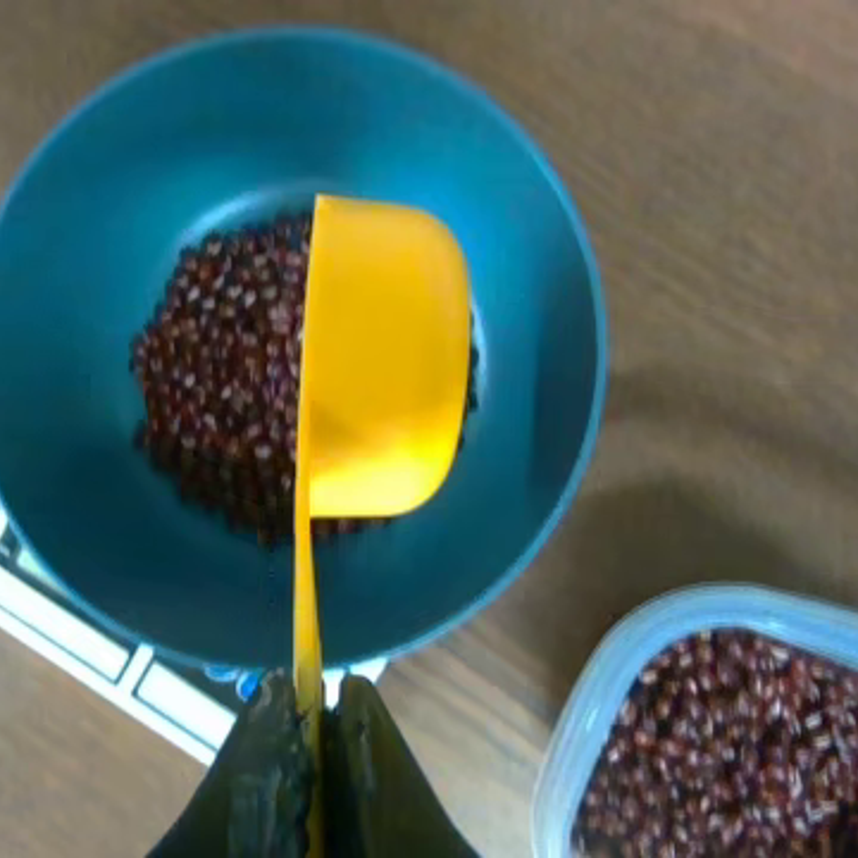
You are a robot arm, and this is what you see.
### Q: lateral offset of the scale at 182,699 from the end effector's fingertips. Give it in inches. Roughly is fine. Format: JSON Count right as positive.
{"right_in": -2}

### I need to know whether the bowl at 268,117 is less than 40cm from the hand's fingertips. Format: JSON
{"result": true}

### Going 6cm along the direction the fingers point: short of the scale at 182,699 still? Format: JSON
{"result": true}

